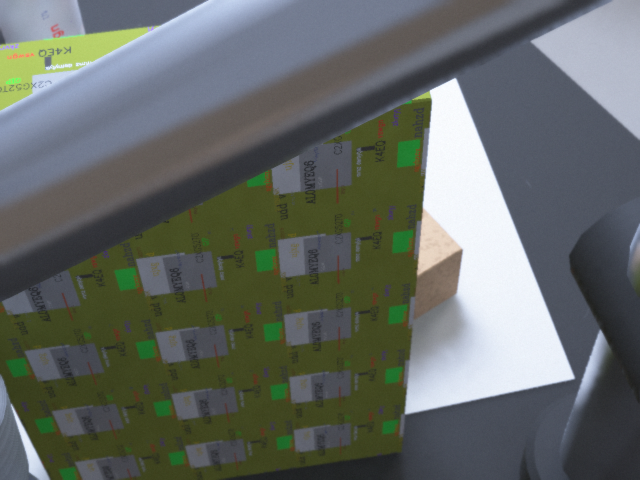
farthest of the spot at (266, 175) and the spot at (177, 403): The spot at (177, 403).
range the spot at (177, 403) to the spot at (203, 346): 2.1 inches.
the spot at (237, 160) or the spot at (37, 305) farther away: The spot at (37, 305).
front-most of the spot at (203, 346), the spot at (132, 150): The spot at (132, 150).
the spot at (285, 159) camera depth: 12.2 inches.
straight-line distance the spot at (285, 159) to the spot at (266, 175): 4.8 inches.
